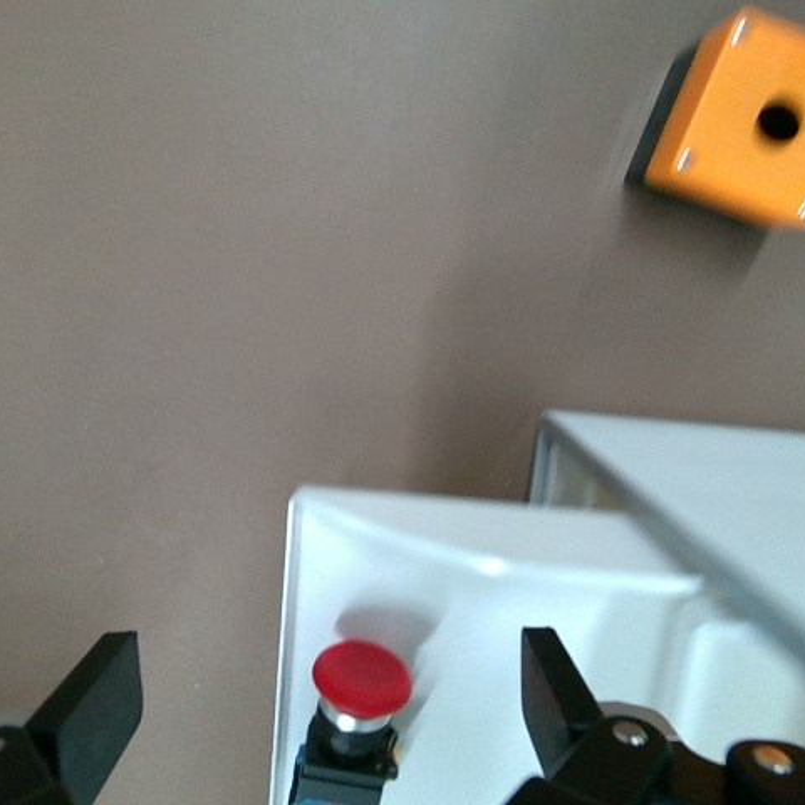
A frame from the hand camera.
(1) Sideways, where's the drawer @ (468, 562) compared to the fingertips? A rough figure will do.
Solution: 4 centimeters to the right
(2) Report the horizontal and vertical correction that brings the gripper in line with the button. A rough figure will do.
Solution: 1 centimeter to the right, 6 centimeters down
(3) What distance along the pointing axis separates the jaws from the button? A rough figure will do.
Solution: 8 centimeters
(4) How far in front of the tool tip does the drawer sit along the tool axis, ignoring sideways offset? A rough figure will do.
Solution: 6 centimeters
